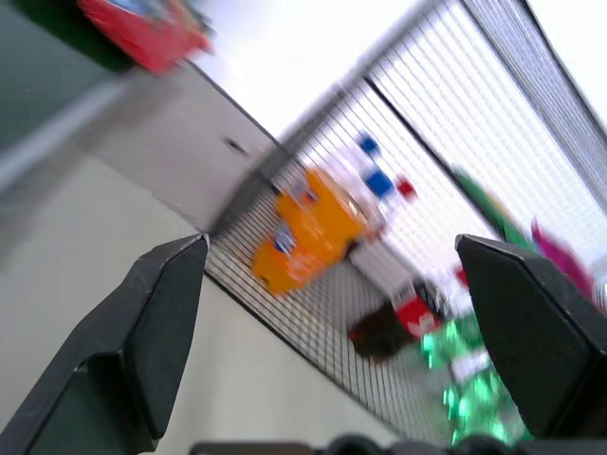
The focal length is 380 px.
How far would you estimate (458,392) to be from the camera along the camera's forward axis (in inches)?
19.63

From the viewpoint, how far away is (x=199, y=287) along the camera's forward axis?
3.93 inches

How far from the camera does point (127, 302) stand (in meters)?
0.066

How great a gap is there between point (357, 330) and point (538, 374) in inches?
14.60

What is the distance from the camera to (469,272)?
10.1 cm

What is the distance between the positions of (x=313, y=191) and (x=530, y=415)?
0.913 feet

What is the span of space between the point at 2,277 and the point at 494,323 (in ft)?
0.777

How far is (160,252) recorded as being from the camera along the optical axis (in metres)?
0.083

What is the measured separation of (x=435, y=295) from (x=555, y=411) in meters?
0.338

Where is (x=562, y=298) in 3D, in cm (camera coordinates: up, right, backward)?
(-1.3, 4.8, -6.8)

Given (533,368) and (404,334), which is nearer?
(533,368)

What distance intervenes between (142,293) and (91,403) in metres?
0.019

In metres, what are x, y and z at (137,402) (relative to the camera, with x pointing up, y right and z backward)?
(-0.030, -0.029, -0.064)

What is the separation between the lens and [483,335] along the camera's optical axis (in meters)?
0.091

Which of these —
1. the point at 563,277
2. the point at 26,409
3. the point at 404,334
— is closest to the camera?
the point at 26,409

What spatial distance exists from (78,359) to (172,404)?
2.5cm

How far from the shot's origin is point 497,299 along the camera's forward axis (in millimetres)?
85

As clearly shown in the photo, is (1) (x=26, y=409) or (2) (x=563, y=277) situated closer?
(1) (x=26, y=409)

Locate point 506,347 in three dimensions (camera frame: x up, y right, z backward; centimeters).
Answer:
(-2.6, 4.4, -8.1)

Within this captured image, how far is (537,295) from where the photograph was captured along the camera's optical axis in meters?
0.071

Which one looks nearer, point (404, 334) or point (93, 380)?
point (93, 380)

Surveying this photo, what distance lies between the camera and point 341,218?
32.2cm

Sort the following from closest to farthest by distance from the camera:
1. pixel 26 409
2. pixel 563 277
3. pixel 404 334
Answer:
pixel 26 409 < pixel 563 277 < pixel 404 334
